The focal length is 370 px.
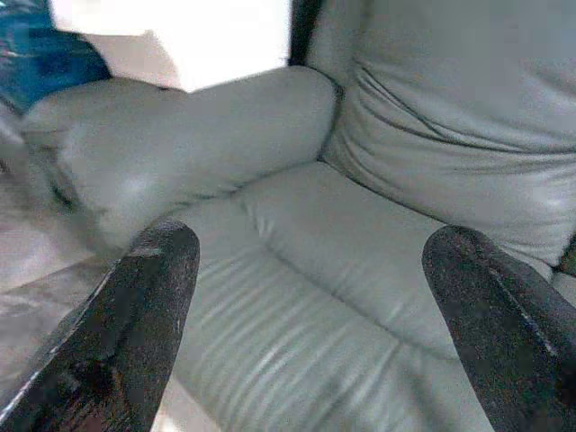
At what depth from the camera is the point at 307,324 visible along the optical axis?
48.0cm

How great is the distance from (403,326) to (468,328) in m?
0.46

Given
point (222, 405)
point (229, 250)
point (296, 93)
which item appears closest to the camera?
point (222, 405)

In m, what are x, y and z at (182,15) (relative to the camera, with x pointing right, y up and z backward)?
(-0.192, 0.349, -0.636)

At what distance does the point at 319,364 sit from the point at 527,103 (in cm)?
51.6

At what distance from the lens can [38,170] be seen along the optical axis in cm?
89.2

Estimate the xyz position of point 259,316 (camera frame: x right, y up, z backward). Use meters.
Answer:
(-0.043, -0.134, -0.489)

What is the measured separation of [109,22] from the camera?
661 millimetres

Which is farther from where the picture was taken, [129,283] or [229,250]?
[229,250]

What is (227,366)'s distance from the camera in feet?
1.49

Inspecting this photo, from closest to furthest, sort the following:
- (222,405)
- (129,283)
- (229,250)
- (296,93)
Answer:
(129,283) → (222,405) → (229,250) → (296,93)

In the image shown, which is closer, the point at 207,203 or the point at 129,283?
the point at 129,283

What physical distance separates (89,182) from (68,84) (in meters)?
0.45

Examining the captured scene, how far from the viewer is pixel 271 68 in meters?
0.88

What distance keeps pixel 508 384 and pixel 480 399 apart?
1.2 cm

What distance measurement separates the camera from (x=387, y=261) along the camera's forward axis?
0.59 m

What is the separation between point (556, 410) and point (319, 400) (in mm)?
388

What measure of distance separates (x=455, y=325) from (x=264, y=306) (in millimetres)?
434

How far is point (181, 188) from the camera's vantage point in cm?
63.4

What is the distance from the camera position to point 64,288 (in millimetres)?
1094

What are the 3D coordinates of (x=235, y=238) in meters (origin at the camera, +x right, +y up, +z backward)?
(-0.093, -0.038, -0.604)

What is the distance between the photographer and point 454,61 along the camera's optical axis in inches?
24.43
